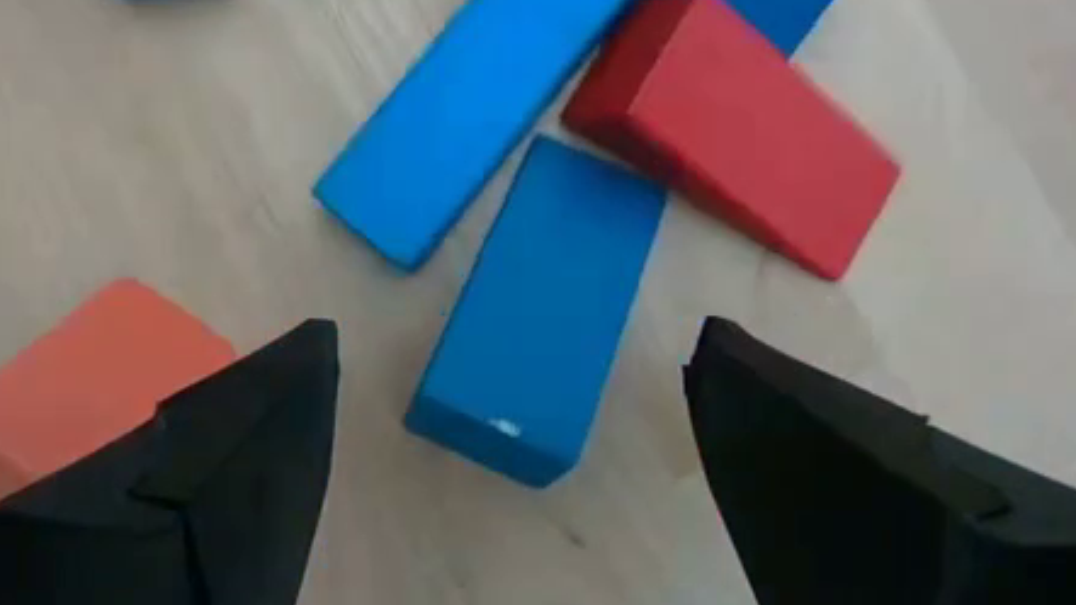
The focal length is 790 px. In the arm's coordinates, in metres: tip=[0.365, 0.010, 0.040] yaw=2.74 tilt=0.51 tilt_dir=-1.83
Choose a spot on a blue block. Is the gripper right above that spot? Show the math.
Blue block: pixel (538, 307)
Spot straight below the gripper: (519, 344)
Offset right in the picture ≈ 0.003 m
Offset up in the picture ≈ 0.007 m
Picture right, in the arm's axes = (cos(yaw), sin(yaw)) = (cos(2.74), sin(2.74)) = (-0.920, 0.391)
Picture up, in the arm's axes = (-sin(yaw), cos(yaw)) = (-0.391, -0.920)
Move = offset right · picture right + offset up · picture up = 0.003 · (-0.920, 0.391) + 0.007 · (-0.391, -0.920) = (-0.005, -0.005) m
New position = tip + move = (0.365, 0.010) + (-0.005, -0.005) = (0.360, 0.005) m
Length of the move = √((-0.005)² + (-0.005)²) = 0.007 m
Lined up (within 0.02 m)? 0.007 < 0.02, so yes
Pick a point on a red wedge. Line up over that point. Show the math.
Red wedge: pixel (734, 129)
Spot straight below the gripper: (519, 344)
Offset right in the picture ≈ 0.039 m
Offset up in the picture ≈ 0.038 m
Picture right, in the arm's axes = (cos(yaw), sin(yaw)) = (cos(2.74), sin(2.74)) = (-0.920, 0.391)
Picture up, in the arm's axes = (-sin(yaw), cos(yaw)) = (-0.391, -0.920)
Move = offset right · picture right + offset up · picture up = 0.039 · (-0.920, 0.391) + 0.038 · (-0.391, -0.920) = (-0.051, -0.020) m
New position = tip + move = (0.365, 0.010) + (-0.051, -0.020) = (0.314, -0.010) m
Length of the move = √((-0.051)² + (-0.020)²) = 0.055 m
Lined up before moving (within 0.02 m)? 0.055 ≥ 0.02, so no
